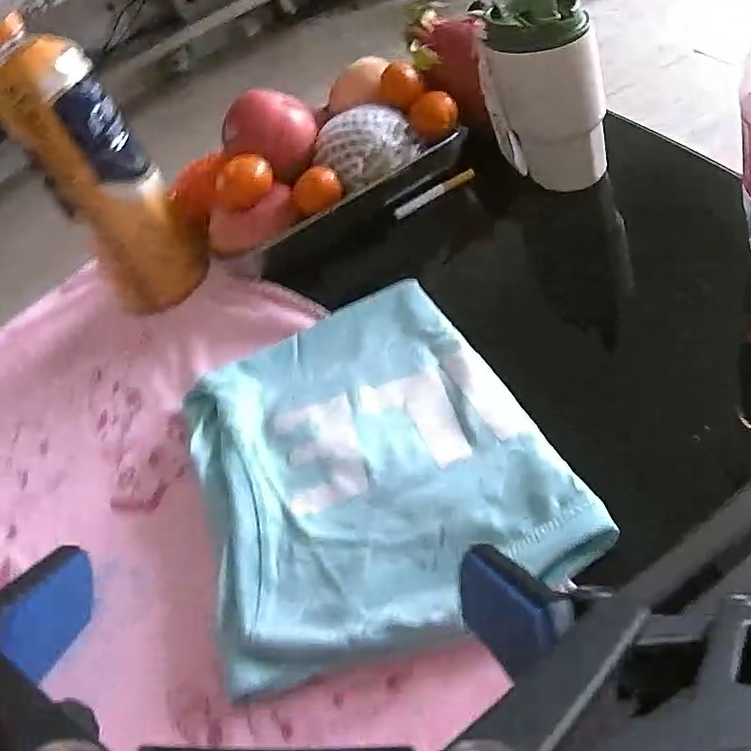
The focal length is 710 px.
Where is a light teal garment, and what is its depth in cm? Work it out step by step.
Position in the image: (362, 451)
Endpoints: (220, 560), (524, 413)
Size in the image = √((524 − 220)² + (560 − 413)²) = 338 px
True size ≈ 19.1 cm
Depth = focal length × true size ÷ size in the image = 710 × 19.1 ÷ 338 = 40.1 cm
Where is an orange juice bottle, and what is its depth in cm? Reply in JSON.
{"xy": [52, 104], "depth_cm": 49.4}
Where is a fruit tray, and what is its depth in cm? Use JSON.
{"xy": [320, 232], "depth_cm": 57.4}
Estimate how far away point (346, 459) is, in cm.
40.7
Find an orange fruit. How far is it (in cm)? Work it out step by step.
Position in the image: (246, 177)
Endpoints: (219, 204), (264, 159)
Size in the image = √((264 − 219)² + (204 − 159)²) = 64 px
True size ≈ 5.2 cm
Depth = focal length × true size ÷ size in the image = 710 × 5.2 ÷ 64 = 57.7 cm
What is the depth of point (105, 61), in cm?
221.8
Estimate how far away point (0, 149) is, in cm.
220.3
